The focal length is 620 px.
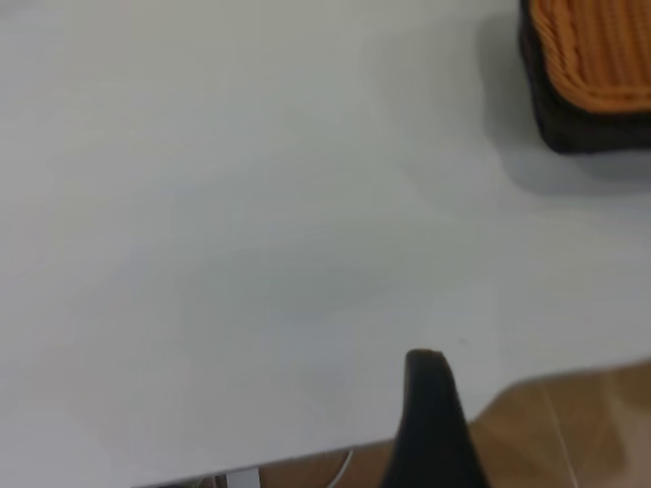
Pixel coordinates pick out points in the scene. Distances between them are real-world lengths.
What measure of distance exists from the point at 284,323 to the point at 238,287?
0.047 m

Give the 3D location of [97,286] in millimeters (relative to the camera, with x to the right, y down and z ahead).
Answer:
(-180, 27, 480)

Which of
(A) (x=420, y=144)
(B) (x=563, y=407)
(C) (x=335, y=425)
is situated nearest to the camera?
(C) (x=335, y=425)

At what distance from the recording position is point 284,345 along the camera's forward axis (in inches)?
17.93

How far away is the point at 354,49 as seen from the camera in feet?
1.856

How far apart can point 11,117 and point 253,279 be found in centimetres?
26.8

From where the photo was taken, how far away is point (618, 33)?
49.2cm

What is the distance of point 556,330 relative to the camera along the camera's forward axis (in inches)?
17.78

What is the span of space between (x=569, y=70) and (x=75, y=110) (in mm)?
404

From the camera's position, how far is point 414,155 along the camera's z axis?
518mm

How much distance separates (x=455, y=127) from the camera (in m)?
0.527

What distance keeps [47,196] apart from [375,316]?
0.286 meters

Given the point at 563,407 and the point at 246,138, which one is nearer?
the point at 246,138

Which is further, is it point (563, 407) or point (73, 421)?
point (563, 407)

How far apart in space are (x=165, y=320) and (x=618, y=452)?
3.436ft

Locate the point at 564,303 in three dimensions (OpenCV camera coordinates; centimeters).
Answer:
(17.0, 3.8, 46.0)

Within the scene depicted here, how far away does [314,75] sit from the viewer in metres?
0.555

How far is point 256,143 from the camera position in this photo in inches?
20.78

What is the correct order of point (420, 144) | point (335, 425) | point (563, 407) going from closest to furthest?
point (335, 425)
point (420, 144)
point (563, 407)

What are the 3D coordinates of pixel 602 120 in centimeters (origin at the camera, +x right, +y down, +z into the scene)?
(18.5, -9.0, 43.2)

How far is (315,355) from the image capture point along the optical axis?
17.78 inches

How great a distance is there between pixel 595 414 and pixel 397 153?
0.943 m
